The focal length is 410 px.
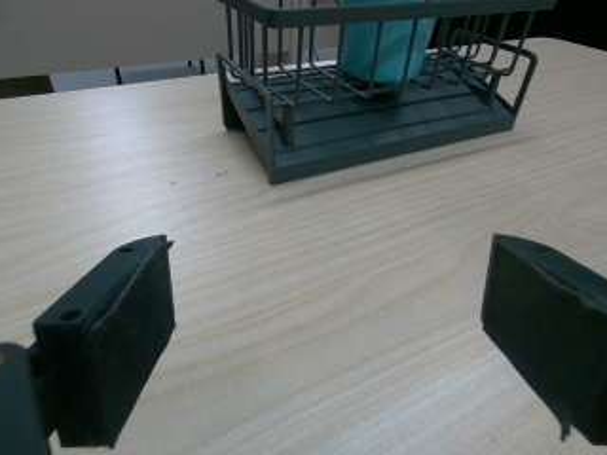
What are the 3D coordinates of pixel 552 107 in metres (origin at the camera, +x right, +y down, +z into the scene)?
(0.255, -0.123, 0.423)

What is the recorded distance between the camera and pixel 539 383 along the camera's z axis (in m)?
0.081

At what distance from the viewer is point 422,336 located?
18.5cm

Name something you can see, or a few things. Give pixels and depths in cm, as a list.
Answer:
- basket [425,105]: 33.8 cm
- cup [382,44]: 28.0 cm

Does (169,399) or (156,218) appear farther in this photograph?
(156,218)

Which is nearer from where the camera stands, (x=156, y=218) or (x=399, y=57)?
(x=156, y=218)

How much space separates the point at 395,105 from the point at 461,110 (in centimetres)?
6.1

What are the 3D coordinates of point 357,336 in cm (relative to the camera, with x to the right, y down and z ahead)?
(2.4, 4.8, 18.3)

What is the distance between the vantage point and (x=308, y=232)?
0.239 metres

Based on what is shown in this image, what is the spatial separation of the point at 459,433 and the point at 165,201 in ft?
0.655

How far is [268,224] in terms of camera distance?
242 mm

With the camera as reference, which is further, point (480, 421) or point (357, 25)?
point (357, 25)

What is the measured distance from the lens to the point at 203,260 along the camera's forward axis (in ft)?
0.704

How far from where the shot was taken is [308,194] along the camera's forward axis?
10.63 inches

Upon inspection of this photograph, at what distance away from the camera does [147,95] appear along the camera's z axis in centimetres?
39.5

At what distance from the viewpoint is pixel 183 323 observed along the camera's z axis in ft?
0.602

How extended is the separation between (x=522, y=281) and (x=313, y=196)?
189 mm
